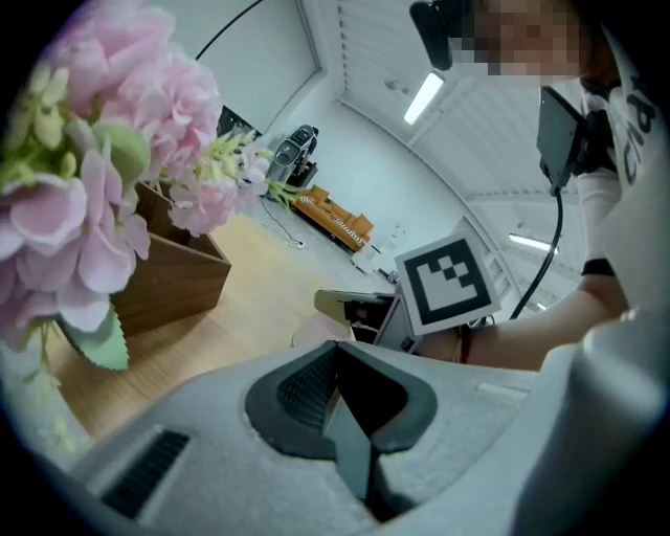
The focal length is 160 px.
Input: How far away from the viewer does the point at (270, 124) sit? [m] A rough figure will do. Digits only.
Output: 2.12
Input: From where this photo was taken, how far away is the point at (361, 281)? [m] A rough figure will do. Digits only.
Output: 2.35
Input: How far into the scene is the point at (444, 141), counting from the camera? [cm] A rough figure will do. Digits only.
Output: 216
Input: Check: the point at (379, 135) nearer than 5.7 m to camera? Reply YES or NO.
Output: YES
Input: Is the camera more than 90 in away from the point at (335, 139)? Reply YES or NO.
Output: YES
